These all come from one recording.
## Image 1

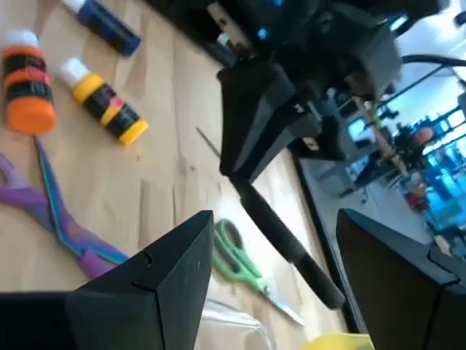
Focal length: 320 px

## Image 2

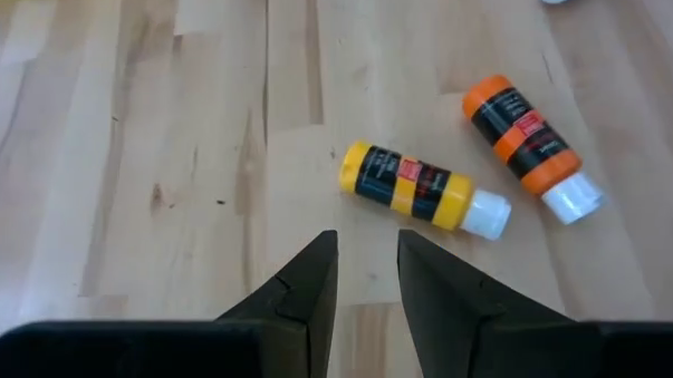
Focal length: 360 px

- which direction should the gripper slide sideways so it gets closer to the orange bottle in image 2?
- right
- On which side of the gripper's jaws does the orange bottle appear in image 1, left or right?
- left
